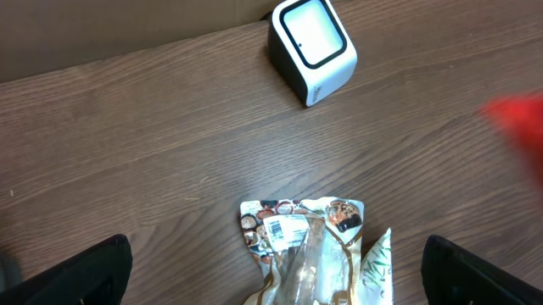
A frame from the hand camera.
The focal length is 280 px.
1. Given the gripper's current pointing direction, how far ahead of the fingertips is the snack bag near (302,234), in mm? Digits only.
170
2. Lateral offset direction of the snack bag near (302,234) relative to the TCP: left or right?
right
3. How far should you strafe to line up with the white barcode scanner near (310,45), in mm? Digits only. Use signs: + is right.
48
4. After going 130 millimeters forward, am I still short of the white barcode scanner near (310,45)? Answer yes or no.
Yes.
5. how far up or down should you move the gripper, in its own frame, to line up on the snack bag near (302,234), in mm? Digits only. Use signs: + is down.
148
